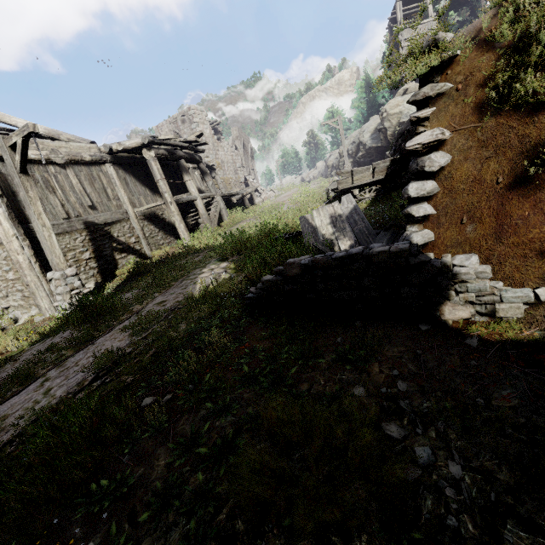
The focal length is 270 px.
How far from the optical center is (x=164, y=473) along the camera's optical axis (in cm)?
234

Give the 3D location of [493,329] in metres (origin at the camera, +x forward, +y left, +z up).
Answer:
(2.80, -2.27, -0.58)

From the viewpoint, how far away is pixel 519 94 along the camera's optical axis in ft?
8.67

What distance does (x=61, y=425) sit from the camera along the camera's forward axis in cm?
290

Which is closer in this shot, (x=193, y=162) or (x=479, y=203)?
(x=479, y=203)

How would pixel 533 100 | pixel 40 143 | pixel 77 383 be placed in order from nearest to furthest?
pixel 533 100, pixel 77 383, pixel 40 143

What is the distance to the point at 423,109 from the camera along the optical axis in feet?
10.3

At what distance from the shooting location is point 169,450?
255cm

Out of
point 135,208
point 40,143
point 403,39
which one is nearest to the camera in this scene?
point 40,143

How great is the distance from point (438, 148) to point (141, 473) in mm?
4477

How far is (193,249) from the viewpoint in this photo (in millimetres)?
10430

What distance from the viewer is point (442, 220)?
10.6ft

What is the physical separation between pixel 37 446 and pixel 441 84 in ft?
17.8

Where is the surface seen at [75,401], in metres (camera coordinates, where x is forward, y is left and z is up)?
(3.49, 2.53, -1.65)

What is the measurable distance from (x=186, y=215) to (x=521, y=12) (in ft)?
50.5

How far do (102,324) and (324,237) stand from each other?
529 cm

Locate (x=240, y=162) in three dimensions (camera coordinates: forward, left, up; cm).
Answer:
(3216, 377, 1301)

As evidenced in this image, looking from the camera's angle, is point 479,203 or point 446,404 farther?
point 479,203

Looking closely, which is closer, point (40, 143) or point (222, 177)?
point (40, 143)

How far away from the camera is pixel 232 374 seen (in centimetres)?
332

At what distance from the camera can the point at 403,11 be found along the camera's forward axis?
26.0 metres

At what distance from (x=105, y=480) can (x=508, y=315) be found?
4.11 m

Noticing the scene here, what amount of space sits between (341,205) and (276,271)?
3327 mm
